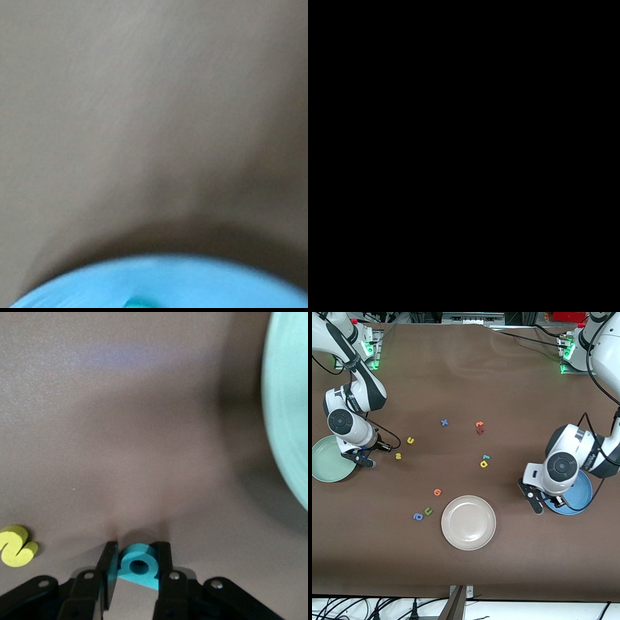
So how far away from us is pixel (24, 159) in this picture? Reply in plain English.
Pixel (24, 159) has a depth from the camera of 23.6 centimeters.
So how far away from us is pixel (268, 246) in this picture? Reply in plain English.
Pixel (268, 246) has a depth from the camera of 22.5 centimeters.
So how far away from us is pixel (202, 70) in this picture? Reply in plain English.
Pixel (202, 70) has a depth from the camera of 21.2 centimeters.
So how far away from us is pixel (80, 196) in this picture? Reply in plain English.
Pixel (80, 196) has a depth from the camera of 23.6 centimeters.
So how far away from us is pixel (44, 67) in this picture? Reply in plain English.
Pixel (44, 67) has a depth from the camera of 22.4 centimeters.
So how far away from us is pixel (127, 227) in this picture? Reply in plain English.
Pixel (127, 227) has a depth from the camera of 23.5 centimeters.
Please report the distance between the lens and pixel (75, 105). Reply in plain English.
The range from the camera to pixel (75, 105) is 22.6 centimeters.
